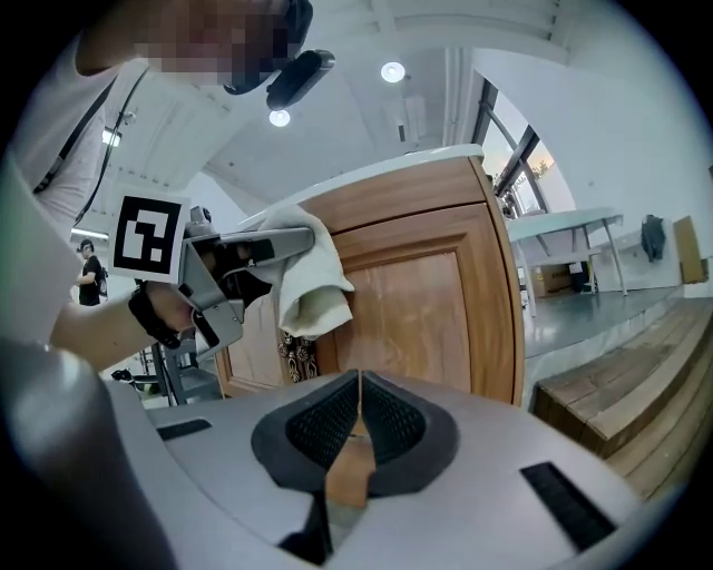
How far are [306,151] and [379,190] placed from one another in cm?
734.8

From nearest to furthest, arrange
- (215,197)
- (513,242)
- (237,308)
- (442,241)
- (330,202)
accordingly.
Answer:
(237,308), (442,241), (330,202), (513,242), (215,197)

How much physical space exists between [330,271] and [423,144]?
7548 millimetres

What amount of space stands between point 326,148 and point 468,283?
7359 mm

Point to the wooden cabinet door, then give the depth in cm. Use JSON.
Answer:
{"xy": [428, 312], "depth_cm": 18.8}

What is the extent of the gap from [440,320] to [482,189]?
0.552ft

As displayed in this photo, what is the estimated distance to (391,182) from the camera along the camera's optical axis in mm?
198

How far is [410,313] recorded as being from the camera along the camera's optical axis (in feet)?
0.637

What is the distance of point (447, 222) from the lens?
0.176 meters

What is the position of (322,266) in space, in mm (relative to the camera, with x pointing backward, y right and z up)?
(-188, -44, 22)

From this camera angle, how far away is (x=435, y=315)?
0.608 feet

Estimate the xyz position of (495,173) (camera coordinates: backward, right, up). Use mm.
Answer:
(-3372, 3732, 3127)

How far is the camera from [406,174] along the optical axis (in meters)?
0.192

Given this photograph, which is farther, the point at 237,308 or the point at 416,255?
the point at 416,255

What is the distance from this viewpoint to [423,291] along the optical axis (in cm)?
19.1

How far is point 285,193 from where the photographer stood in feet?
23.629

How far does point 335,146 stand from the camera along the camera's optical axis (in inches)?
203.44

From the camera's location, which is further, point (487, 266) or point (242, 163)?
point (242, 163)
